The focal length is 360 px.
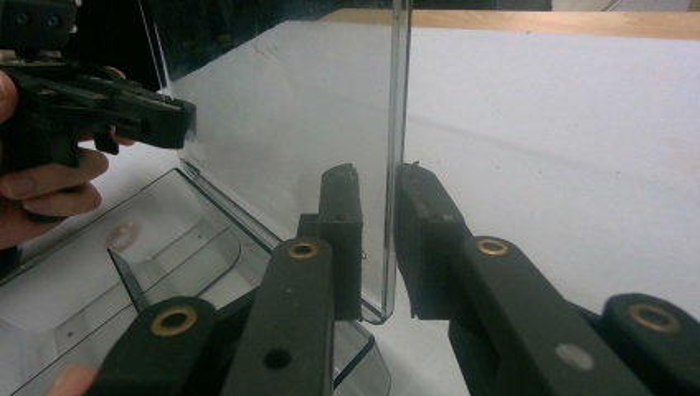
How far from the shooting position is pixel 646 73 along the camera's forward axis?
24.5 centimetres

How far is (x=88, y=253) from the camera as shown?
0.673 ft

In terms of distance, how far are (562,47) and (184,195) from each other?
1.048 ft

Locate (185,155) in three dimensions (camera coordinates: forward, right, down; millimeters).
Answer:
(228, -104, -27)

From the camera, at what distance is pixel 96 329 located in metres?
0.199

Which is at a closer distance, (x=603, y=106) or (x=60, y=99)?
(x=60, y=99)

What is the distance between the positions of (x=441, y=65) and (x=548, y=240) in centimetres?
21.5

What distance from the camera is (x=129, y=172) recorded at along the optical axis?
1.103 feet

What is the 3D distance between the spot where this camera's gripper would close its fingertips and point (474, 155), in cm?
14.1

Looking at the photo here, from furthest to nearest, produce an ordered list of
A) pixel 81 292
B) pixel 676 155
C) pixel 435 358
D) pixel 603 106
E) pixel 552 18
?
pixel 552 18
pixel 603 106
pixel 81 292
pixel 676 155
pixel 435 358

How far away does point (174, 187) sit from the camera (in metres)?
0.224

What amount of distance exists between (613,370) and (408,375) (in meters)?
0.112

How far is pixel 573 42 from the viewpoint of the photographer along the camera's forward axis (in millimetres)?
301

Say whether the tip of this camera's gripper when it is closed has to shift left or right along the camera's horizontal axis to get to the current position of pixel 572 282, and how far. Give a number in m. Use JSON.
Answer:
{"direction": "right", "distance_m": 0.087}

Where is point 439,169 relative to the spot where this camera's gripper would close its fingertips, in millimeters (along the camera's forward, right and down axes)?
(116, 49, -25)

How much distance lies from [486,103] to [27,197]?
0.321m

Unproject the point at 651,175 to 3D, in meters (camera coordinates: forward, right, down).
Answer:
(0.183, 0.155, -0.011)

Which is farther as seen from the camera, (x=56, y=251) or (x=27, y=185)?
(x=27, y=185)

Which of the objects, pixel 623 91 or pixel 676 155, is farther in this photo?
pixel 623 91

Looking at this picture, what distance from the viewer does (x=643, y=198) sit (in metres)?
0.174

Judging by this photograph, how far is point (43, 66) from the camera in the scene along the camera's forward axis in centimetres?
21.6

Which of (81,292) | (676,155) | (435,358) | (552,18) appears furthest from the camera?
(552,18)

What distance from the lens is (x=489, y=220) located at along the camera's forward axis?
0.189 meters

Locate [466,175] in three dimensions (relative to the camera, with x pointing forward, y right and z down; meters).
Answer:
(0.218, 0.071, -0.013)

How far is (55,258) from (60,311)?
35mm

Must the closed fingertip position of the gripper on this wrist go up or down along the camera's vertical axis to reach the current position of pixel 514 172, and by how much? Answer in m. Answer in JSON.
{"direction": "up", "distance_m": 0.021}

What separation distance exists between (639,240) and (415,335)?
11.0 cm
